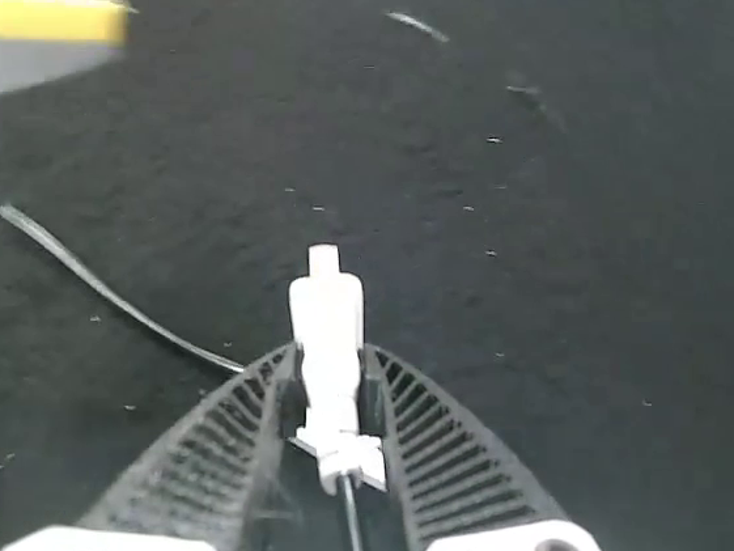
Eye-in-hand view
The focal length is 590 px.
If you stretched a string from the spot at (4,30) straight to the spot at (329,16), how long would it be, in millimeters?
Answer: 217
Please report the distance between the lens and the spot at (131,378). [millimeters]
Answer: 217
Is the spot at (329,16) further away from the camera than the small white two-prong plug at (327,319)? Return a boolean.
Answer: True
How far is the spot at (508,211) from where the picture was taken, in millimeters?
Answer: 257
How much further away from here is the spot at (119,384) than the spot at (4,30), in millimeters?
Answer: 110
